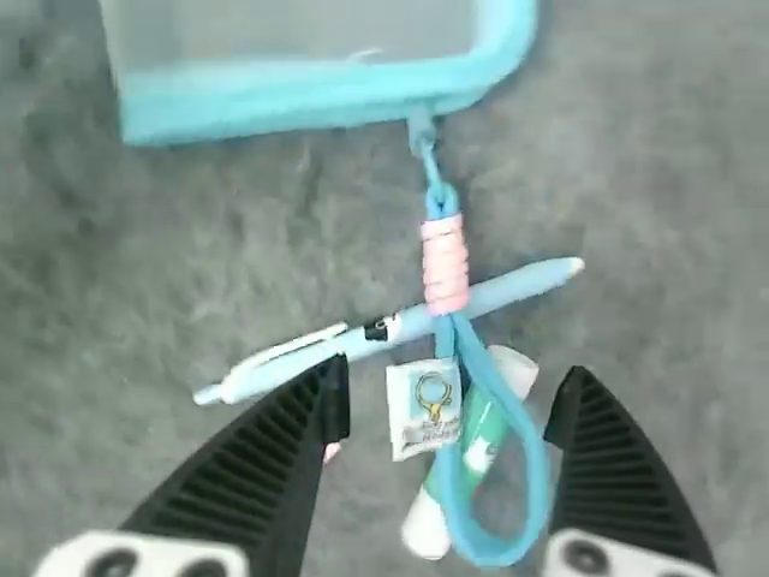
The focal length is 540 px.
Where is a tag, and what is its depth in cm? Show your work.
Position in the image: (427, 410)
Opposite edges: (421, 361), (428, 451)
Size in the image = √((428 − 421)² + (451 − 361)²) = 90 px
Actual size ≈ 3.3 cm
Depth = focal length × actual size ÷ size in the image = 540 × 3.3 ÷ 90 = 19.8 cm
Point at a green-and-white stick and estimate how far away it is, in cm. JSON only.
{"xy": [469, 470], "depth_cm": 19.7}
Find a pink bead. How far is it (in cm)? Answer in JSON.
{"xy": [445, 266], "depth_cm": 17.8}
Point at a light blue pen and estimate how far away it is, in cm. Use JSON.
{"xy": [397, 326], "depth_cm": 19.5}
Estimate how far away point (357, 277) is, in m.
0.195
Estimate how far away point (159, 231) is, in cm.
18.6
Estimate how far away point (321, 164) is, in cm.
18.5
